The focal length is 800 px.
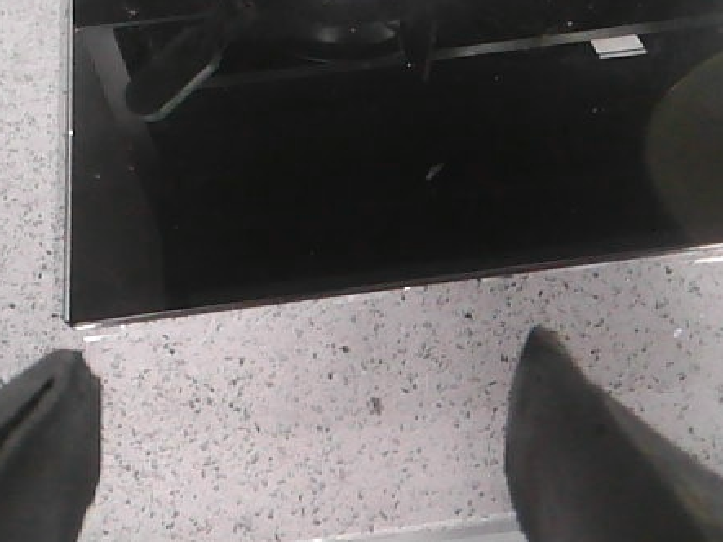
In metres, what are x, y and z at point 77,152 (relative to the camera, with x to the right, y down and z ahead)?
(-0.118, -0.049, 0.326)

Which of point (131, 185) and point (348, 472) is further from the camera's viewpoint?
point (131, 185)

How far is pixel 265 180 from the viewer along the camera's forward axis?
321 millimetres

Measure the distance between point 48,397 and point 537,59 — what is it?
29.7cm

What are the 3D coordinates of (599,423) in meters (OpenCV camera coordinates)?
(0.028, 0.018, 0.096)

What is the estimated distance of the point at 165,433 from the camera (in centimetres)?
28.2

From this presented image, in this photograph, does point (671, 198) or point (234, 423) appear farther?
point (671, 198)

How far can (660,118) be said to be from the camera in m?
0.34

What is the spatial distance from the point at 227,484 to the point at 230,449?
0.01 meters

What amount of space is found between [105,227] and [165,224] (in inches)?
0.94

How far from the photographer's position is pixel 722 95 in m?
0.34

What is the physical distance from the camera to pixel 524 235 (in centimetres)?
31.2

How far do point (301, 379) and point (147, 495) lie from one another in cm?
6.5

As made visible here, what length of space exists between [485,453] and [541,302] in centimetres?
6.1

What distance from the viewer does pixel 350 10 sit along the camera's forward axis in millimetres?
358

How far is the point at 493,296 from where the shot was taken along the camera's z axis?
30.6cm

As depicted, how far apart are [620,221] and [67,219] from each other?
0.712 ft

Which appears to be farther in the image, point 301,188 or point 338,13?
point 338,13

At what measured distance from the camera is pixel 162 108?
335mm

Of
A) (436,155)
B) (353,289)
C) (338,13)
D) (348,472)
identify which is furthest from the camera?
(338,13)

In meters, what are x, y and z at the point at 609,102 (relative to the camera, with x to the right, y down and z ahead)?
(0.104, -0.071, 0.339)

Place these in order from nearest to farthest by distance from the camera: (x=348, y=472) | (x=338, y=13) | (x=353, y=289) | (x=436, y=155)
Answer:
(x=348, y=472), (x=353, y=289), (x=436, y=155), (x=338, y=13)

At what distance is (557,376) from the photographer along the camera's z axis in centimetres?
10.7
